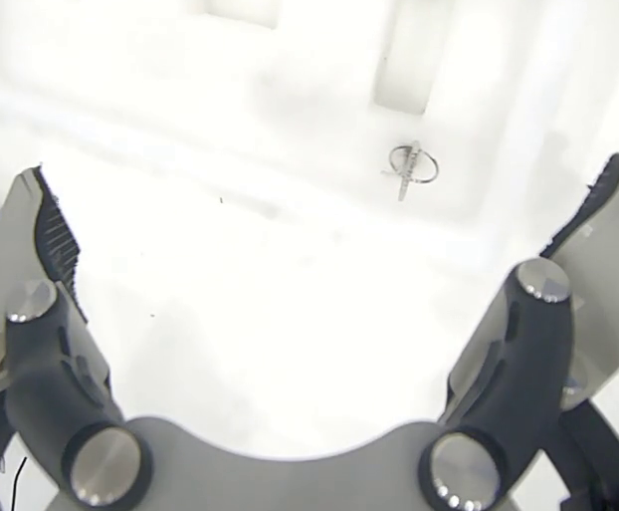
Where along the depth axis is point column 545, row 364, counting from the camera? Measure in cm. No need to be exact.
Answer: 8
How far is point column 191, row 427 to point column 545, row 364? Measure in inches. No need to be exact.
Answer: 14
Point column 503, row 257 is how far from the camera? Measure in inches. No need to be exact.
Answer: 10
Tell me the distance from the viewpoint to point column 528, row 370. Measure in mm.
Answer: 78
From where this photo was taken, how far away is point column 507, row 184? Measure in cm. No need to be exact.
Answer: 20
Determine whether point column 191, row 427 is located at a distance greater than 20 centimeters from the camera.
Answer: yep
